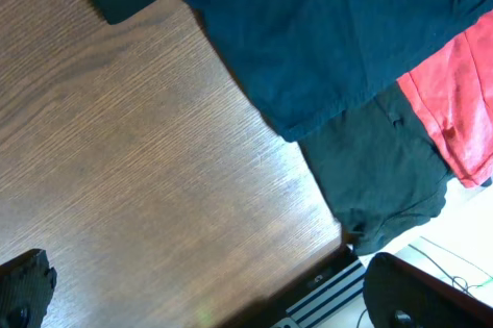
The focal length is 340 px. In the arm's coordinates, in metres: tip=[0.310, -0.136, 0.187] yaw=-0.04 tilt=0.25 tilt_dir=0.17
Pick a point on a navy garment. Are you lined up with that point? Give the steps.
Navy garment: at (325, 25)
Spot straight below the gripper: (150, 99)
Offset right in the picture: about 0.135 m
Offset up in the picture: about 0.058 m
Picture right, in the arm's axes = (cos(yaw), sin(yaw)) = (cos(-0.04), sin(-0.04)) = (0.999, -0.040)
Picture up, in the arm's axes = (-sin(yaw), cos(yaw)) = (0.040, 0.999)
Move = offset right * picture right + offset up * picture up = 0.135 * (0.999, -0.040) + 0.058 * (0.040, 0.999) = (0.137, 0.053) m
New position = tip + move = (0.310, -0.136) + (0.137, 0.053) = (0.447, -0.083) m
Length of the move = sqrt(0.137^2 + 0.053^2) = 0.147 m
Lined up (within 0.02 m)? 0.147 >= 0.02, so no
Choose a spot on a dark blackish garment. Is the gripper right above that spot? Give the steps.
Dark blackish garment: at (383, 175)
Spot straight below the gripper: (150, 99)
Offset right in the picture: about 0.228 m
Offset up in the picture: about -0.086 m
Picture right, in the arm's axes = (cos(yaw), sin(yaw)) = (cos(-0.04), sin(-0.04)) = (0.999, -0.040)
Picture up, in the arm's axes = (-sin(yaw), cos(yaw)) = (0.040, 0.999)
Move = offset right * picture right + offset up * picture up = 0.228 * (0.999, -0.040) + (-0.086) * (0.040, 0.999) = (0.224, -0.095) m
New position = tip + move = (0.310, -0.136) + (0.224, -0.095) = (0.534, -0.231) m
Length of the move = sqrt(0.224^2 + (-0.095)^2) = 0.243 m
Lined up (within 0.02 m)? 0.243 >= 0.02, so no
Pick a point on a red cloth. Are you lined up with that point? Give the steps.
Red cloth: at (473, 89)
Spot straight below the gripper: (150, 99)
Offset right in the picture: about 0.299 m
Offset up in the picture: about 0.002 m
Picture right, in the arm's axes = (cos(yaw), sin(yaw)) = (cos(-0.04), sin(-0.04)) = (0.999, -0.040)
Picture up, in the arm's axes = (-sin(yaw), cos(yaw)) = (0.040, 0.999)
Move = offset right * picture right + offset up * picture up = 0.299 * (0.999, -0.040) + 0.002 * (0.040, 0.999) = (0.299, -0.010) m
New position = tip + move = (0.310, -0.136) + (0.299, -0.010) = (0.609, -0.146) m
Length of the move = sqrt(0.299^2 + (-0.010)^2) = 0.299 m
Lined up (within 0.02 m)? 0.299 >= 0.02, so no
